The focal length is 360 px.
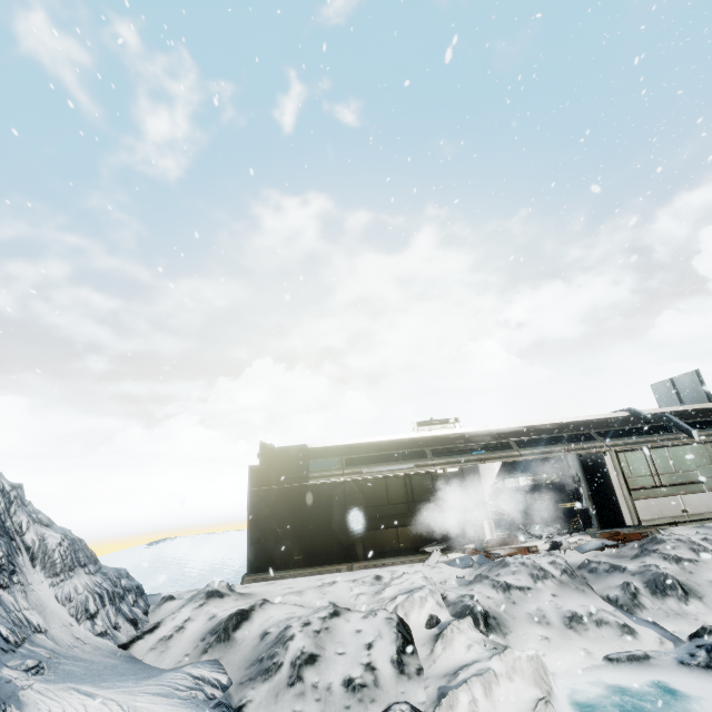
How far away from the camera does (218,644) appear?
7.61 m

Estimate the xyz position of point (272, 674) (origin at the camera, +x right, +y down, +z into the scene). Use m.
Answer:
(-1.52, 5.77, 6.45)

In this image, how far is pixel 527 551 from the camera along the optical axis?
37.0 ft

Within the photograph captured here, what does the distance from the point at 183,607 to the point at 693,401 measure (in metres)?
28.3

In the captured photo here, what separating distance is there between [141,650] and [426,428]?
15.1m

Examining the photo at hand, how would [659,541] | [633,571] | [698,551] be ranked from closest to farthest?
[633,571], [698,551], [659,541]

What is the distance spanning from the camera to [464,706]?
18.1 ft

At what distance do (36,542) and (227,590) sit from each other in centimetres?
470

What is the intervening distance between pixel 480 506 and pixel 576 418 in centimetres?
824

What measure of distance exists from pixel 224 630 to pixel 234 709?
2.08 m

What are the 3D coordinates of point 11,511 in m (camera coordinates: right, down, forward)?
(-8.21, 3.70, 8.48)

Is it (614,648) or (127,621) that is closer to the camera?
(614,648)

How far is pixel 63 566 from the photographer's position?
27.0 ft

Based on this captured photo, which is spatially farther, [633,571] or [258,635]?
[633,571]

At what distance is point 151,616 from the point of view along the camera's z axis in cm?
920

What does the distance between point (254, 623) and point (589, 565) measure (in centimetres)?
885

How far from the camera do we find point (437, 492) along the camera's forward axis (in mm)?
13391

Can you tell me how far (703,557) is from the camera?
958 cm

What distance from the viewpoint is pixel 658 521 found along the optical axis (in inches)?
519

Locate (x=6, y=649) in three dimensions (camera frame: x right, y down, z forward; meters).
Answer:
(-5.90, 4.94, 6.00)

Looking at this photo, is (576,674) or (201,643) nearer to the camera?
(576,674)

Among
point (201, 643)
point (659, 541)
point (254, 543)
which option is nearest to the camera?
point (201, 643)

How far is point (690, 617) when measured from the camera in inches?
304
